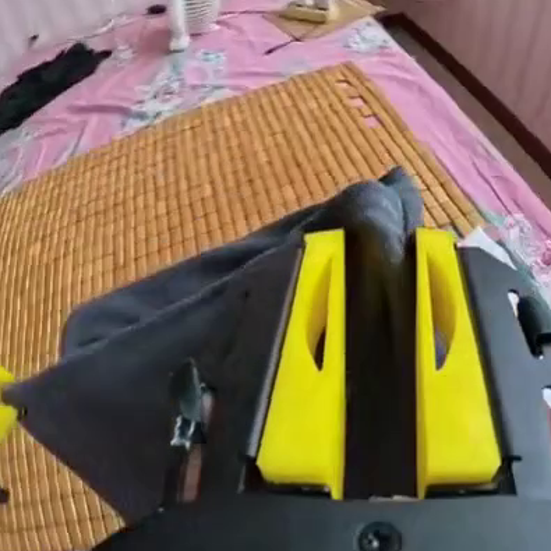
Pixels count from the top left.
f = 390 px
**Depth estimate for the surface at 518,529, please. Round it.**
4cm

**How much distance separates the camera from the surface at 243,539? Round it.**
5cm

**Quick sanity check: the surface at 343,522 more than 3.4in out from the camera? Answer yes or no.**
no

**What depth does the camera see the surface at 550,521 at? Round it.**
4cm

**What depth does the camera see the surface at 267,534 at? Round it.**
5cm

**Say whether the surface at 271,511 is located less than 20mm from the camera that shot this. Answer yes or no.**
no

